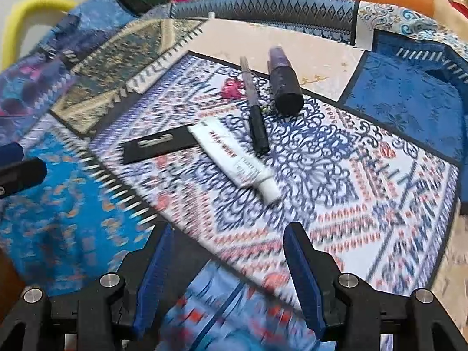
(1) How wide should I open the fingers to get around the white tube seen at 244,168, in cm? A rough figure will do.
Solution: roughly 2cm
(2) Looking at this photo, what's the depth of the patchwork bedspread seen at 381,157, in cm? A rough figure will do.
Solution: roughly 19cm
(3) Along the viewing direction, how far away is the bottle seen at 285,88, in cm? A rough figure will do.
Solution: roughly 21cm
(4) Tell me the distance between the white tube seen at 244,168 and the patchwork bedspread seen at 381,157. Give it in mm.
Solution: roughly 111mm
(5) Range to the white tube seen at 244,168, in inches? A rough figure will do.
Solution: roughly 8in
